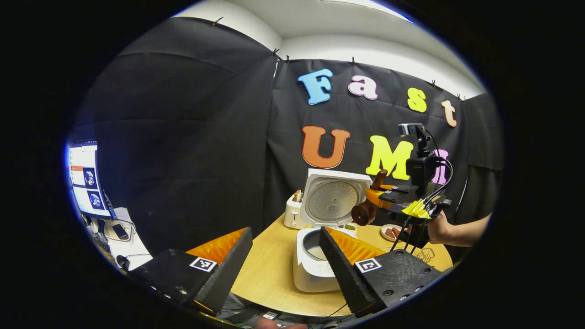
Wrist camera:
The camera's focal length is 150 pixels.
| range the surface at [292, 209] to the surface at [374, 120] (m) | 0.819 |
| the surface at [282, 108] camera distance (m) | 0.958 |
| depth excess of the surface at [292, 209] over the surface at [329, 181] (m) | 0.235 |
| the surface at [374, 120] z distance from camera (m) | 0.824 |
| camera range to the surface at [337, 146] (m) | 0.912 |
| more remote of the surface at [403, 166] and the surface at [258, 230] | surface at [258, 230] |
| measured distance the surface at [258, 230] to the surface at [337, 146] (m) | 0.930 |
